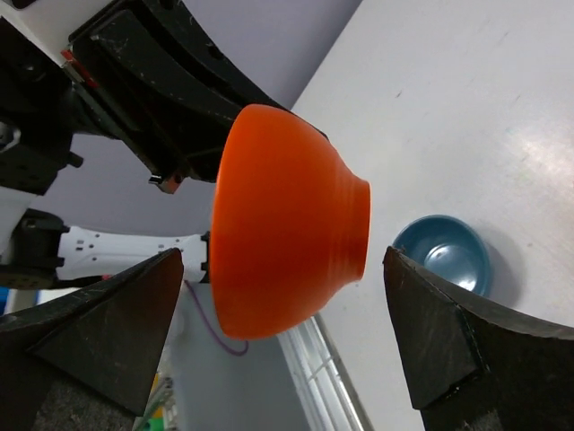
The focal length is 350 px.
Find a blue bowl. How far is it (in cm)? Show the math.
Pixel: (441, 242)
Edges: (407, 227), (491, 268)
Apparent size = √((491 - 407)² + (268 - 227)²) = 93 px
Physical size ≈ 10.1 cm
Depth = focal length × physical size / apparent size = 350 × 10.1 / 93 = 38.0 cm
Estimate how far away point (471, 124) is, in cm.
42.0
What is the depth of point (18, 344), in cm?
6.4
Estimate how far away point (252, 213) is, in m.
0.12
